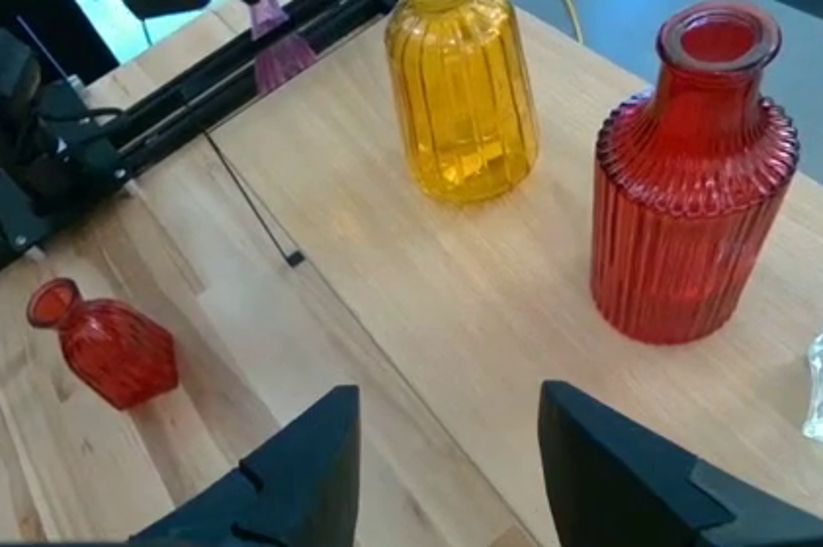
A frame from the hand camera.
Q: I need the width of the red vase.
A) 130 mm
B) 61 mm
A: B
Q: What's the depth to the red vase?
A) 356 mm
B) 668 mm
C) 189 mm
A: C
